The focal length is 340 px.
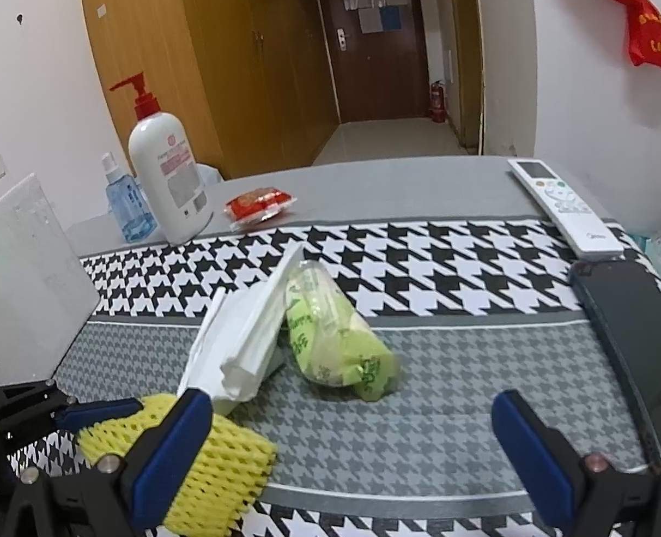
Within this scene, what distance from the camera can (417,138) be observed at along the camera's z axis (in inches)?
110.25

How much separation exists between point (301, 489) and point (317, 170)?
0.39 meters

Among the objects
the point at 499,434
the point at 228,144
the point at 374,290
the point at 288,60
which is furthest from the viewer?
the point at 288,60

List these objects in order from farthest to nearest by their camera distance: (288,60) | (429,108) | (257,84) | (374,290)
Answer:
(429,108)
(288,60)
(257,84)
(374,290)

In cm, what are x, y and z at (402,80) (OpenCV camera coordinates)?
(75.2, -206.9, 318.5)

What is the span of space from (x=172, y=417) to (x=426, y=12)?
3.87 meters

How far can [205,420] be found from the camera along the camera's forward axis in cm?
10.1

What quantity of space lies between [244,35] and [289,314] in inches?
74.63

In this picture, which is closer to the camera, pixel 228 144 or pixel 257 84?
pixel 228 144

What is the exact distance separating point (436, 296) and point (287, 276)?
3.94 inches

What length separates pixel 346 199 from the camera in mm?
353

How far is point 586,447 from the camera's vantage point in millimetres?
112

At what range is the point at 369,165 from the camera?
16.66 inches

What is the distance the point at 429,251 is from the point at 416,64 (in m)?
3.63

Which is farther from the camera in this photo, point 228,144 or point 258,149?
point 258,149

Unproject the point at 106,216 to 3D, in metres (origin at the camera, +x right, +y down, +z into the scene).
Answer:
(-0.437, -0.109, 0.540)

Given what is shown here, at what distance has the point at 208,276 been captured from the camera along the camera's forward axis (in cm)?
29.3

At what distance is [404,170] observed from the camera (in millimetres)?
391

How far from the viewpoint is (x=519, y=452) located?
0.249 feet

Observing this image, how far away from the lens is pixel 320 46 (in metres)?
2.91

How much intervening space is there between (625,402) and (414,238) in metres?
0.21

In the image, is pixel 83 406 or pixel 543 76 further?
pixel 543 76

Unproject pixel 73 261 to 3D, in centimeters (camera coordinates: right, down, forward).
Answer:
(-26.5, -1.4, 26.9)
